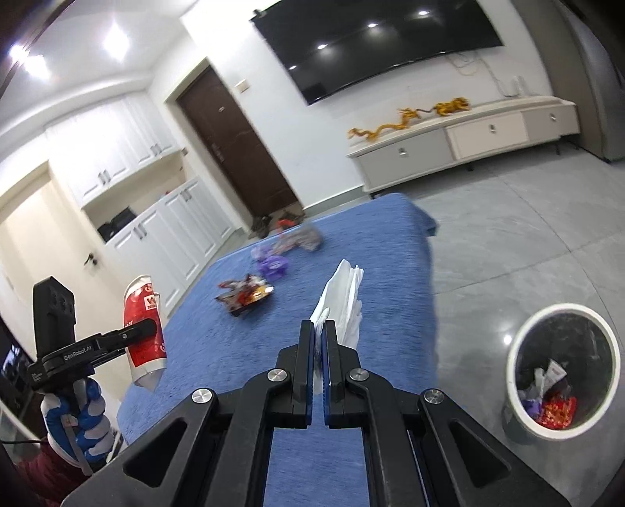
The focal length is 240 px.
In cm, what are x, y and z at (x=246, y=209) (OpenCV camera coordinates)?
(-89.6, -72.0, 294.0)

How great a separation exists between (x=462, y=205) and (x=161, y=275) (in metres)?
2.368

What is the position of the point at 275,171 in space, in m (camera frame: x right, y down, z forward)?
(-0.456, -1.061, 2.551)

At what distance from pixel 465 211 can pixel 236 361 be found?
1.222 m

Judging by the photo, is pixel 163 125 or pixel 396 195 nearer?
pixel 396 195

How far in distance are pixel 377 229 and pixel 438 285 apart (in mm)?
564

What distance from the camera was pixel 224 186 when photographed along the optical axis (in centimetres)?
268.3

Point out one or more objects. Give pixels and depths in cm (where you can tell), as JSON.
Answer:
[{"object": "round white waste bin", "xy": [562, 374]}, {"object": "crumpled snack wrappers", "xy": [246, 296], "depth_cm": 39.3}]

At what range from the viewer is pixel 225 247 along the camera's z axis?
270.1 centimetres

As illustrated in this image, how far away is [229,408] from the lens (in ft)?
0.216

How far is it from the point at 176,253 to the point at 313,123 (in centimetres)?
171.7

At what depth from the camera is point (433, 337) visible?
0.236 meters

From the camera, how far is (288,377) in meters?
0.077

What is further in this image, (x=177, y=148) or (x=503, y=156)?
(x=177, y=148)

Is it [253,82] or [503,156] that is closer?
[503,156]

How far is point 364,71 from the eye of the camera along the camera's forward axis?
46.31 inches

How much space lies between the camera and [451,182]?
4.381 ft

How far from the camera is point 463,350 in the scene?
577 millimetres
